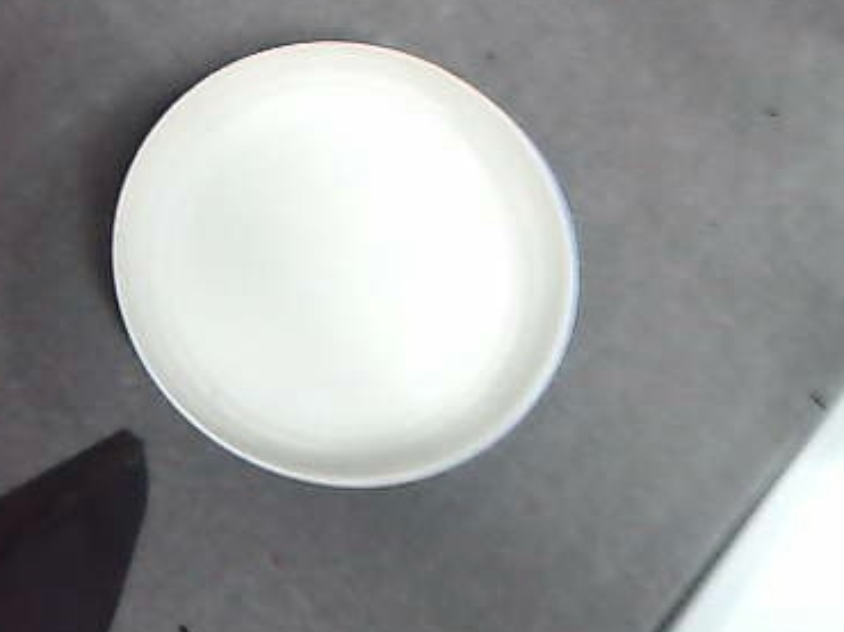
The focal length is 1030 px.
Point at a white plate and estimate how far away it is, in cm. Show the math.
Position in the image: (345, 245)
Edges: (180, 100), (507, 427)
Size in pixels = sqrt((507 - 180)^2 + (427 - 100)^2) = 462 px
True size: about 20.7 cm
Distance = focal length * true size / size in pixels = 1030 * 20.7 / 462 = 46.1 cm
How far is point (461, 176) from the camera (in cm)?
50.7
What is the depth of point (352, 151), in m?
0.492
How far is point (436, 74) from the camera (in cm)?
50.7
